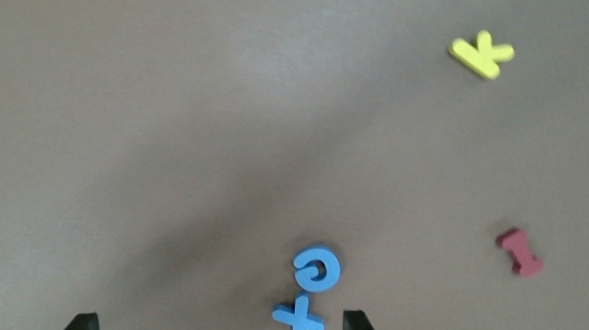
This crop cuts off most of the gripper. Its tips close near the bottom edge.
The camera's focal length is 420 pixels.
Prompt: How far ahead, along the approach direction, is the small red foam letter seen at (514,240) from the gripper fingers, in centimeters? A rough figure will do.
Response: 11

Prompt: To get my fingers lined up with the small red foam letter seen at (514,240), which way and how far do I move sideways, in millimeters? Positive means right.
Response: +190

